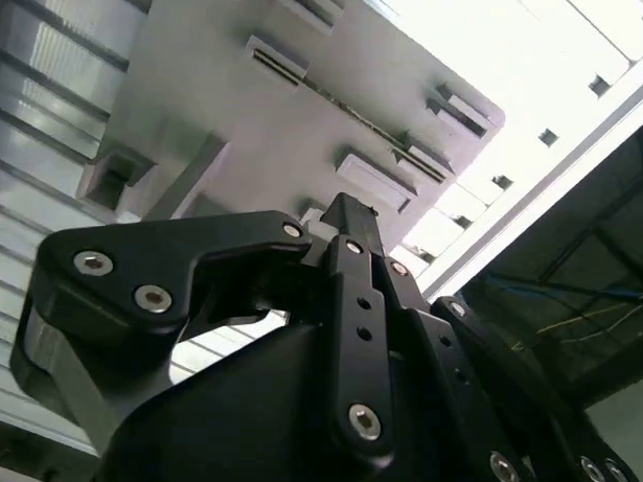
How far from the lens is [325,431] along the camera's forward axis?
0.204 feet

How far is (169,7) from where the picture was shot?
0.776 ft

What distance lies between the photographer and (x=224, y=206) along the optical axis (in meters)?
0.301

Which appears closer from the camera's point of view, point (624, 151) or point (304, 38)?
point (304, 38)

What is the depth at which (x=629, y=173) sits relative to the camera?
3.638 feet

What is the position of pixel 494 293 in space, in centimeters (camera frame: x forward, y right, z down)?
(133.4, 55.7, 16.9)

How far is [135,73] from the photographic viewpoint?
25.7cm

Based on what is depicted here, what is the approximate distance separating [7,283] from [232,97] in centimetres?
27.3

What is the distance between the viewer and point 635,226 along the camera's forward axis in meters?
1.190

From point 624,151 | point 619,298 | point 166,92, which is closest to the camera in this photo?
point 166,92

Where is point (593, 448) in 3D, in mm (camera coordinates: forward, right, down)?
(88, 59, 45)

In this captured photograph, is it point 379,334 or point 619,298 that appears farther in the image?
point 619,298

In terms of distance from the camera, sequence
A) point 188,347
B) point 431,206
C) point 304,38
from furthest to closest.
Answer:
point 188,347
point 431,206
point 304,38

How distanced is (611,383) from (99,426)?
1.894m

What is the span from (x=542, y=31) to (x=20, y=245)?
410 mm

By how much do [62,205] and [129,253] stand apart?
0.946 ft

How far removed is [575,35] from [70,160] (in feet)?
1.119

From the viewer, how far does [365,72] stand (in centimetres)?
25.0

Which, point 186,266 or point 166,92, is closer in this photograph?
point 186,266

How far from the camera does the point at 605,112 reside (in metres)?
0.263

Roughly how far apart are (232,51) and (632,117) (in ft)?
0.837

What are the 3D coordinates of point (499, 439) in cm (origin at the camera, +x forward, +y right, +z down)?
(7.3, 3.2, 3.5)

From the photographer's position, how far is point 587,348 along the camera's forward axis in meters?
1.480
